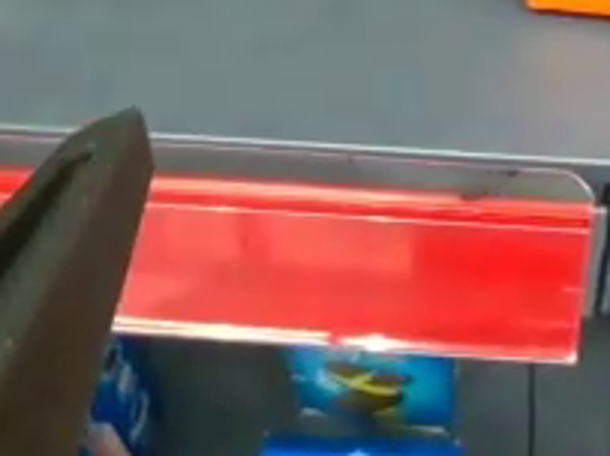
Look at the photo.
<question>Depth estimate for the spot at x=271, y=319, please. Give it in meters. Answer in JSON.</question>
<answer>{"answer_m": 0.242}</answer>
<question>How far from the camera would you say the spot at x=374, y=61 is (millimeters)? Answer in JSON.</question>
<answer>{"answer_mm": 236}</answer>
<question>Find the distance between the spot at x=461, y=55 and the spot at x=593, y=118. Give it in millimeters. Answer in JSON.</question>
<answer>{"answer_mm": 37}</answer>
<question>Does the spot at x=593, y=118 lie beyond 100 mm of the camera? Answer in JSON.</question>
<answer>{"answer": true}</answer>
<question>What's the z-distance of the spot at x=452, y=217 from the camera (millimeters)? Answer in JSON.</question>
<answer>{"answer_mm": 214}</answer>
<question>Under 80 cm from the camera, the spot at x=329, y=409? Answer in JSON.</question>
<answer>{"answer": true}</answer>
